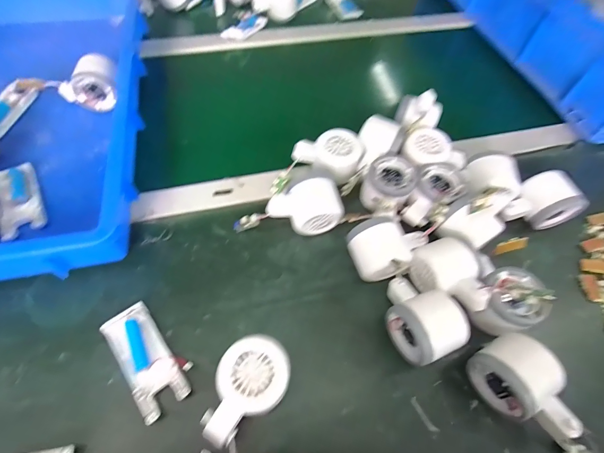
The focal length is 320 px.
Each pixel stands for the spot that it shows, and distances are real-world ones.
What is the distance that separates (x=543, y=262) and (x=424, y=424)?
244 millimetres

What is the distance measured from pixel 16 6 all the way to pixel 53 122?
23.2 centimetres

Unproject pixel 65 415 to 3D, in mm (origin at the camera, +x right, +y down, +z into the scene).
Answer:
(-208, 166, 278)

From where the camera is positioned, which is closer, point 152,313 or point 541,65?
point 152,313

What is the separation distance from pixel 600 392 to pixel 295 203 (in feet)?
1.170

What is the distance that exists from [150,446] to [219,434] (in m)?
0.077

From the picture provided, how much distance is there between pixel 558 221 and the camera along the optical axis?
396mm

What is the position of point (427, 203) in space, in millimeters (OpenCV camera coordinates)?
(148, -27, 372)

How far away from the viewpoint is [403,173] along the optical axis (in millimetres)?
381

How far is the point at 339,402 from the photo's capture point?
0.302 meters

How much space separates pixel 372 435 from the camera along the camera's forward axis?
0.942 feet

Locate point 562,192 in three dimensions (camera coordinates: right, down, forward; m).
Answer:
(0.308, -0.040, 0.374)

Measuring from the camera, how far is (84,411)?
0.281 m

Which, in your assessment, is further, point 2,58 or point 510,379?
point 2,58

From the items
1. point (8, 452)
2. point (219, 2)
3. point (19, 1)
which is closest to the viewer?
point (8, 452)

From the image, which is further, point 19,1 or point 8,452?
point 19,1

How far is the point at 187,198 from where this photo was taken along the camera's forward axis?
40.6 centimetres

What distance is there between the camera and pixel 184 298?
34.3 cm

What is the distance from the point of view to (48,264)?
1.018 ft

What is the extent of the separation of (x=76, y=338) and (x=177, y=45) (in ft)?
1.676

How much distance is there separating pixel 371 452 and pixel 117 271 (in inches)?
12.32

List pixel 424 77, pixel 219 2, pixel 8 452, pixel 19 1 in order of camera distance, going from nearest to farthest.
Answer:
pixel 8 452 < pixel 19 1 < pixel 219 2 < pixel 424 77

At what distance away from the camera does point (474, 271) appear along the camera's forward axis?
0.323 metres
